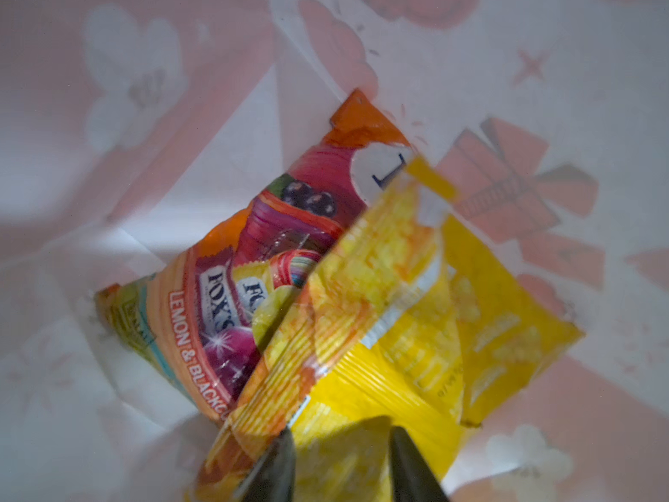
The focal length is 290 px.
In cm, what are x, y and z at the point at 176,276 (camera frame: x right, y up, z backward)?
(-5.8, -0.9, -10.6)

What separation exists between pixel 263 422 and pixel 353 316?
0.038m

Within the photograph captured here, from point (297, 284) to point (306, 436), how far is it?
43 mm

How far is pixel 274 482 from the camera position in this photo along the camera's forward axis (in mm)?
66

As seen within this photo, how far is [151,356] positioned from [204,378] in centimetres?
2.6

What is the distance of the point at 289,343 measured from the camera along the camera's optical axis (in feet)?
0.273

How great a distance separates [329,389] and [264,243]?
51 mm

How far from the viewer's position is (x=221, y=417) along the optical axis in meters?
0.091

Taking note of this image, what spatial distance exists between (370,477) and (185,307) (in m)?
0.080

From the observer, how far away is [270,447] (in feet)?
0.266

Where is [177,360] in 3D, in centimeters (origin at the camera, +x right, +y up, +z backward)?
(-5.3, -3.5, -9.5)

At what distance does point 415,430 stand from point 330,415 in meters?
0.031

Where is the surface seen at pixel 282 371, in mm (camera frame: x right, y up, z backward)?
(-15, -33, -81)

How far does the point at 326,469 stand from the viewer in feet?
0.274

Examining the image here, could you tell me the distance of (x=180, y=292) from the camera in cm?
10.2

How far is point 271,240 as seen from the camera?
104 millimetres

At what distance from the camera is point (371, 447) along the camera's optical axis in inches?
3.45

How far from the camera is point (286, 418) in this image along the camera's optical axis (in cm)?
7.9
